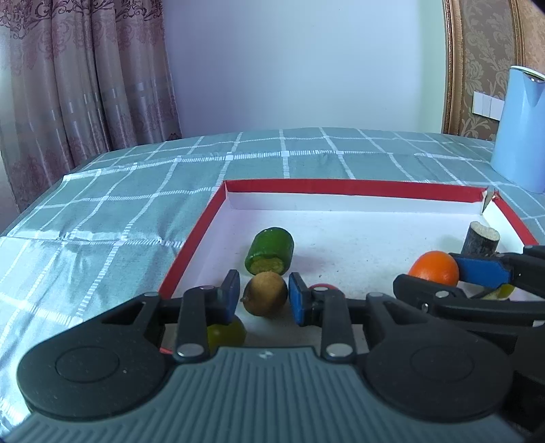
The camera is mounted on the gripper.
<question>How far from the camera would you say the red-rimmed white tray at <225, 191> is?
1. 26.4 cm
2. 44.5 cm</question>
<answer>1. 26.4 cm</answer>
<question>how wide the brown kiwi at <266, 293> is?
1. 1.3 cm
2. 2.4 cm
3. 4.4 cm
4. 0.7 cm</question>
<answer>2. 2.4 cm</answer>
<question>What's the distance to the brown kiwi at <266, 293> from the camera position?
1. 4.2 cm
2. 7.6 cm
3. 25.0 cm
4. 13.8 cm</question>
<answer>4. 13.8 cm</answer>
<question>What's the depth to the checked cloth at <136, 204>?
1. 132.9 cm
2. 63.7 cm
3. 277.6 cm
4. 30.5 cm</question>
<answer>4. 30.5 cm</answer>
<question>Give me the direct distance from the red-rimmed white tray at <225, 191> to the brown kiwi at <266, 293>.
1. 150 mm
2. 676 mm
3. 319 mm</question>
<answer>1. 150 mm</answer>
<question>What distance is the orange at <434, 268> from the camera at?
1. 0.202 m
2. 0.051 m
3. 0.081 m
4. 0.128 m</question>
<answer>4. 0.128 m</answer>
